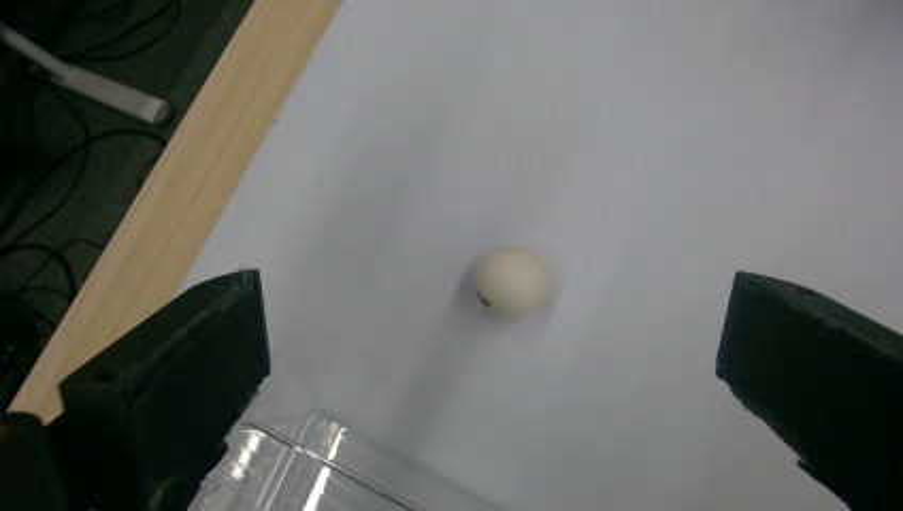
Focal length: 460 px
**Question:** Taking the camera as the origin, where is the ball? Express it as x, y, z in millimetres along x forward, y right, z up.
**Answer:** (248, 32, -14)

